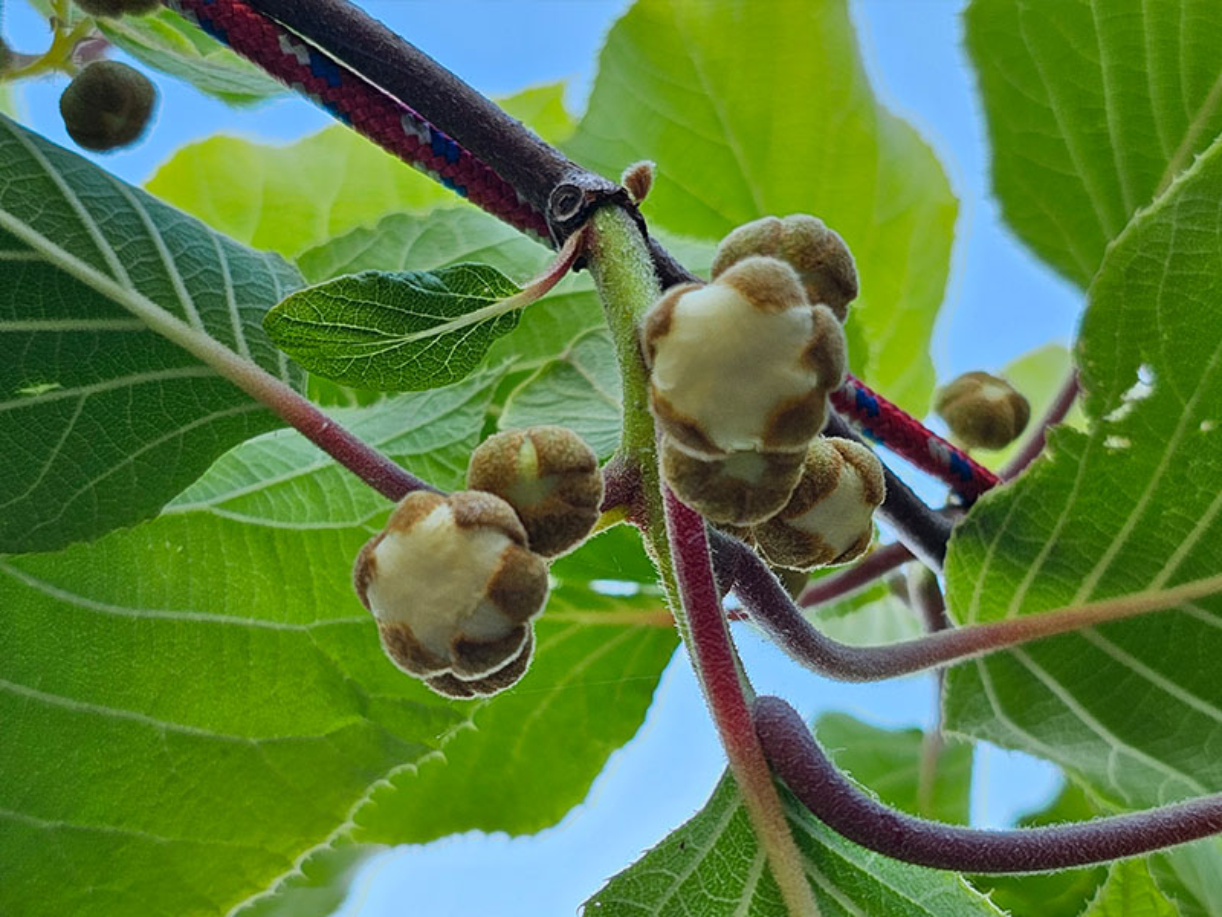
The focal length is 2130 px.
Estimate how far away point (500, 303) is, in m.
0.199
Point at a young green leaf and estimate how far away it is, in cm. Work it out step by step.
Location: (397, 326)
Edge pixels: (272, 338), (523, 304)
Apparent span = sqrt((523 - 272)^2 + (338 - 304)^2) = 253 px
True span: about 2.4 cm
Depth = focal length * true span / apparent span = 2130 * 2.4 / 253 = 20.2 cm
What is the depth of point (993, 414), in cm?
27.3
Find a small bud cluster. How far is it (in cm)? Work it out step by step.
Location: (764, 395)
Edge pixels: (743, 226), (785, 566)
Apparent span = sqrt((785 - 743)^2 + (566 - 226)^2) = 343 px
True span: about 2.7 cm
Depth = focal length * true span / apparent span = 2130 * 2.7 / 343 = 16.8 cm
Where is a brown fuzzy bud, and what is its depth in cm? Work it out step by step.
Location: (741, 361)
Edge pixels: (649, 393), (840, 330)
Apparent span = sqrt((840 - 649)^2 + (393 - 330)^2) = 201 px
True span: about 1.6 cm
Depth = focal length * true span / apparent span = 2130 * 1.6 / 201 = 17.0 cm
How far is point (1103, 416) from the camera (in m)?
0.234
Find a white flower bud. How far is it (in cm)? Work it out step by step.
Location: (827, 508)
Edge pixels: (784, 566), (868, 450)
Apparent span = sqrt((868 - 784)^2 + (566 - 450)^2) = 143 px
True span: about 1.3 cm
Depth = focal length * true span / apparent span = 2130 * 1.3 / 143 = 19.4 cm
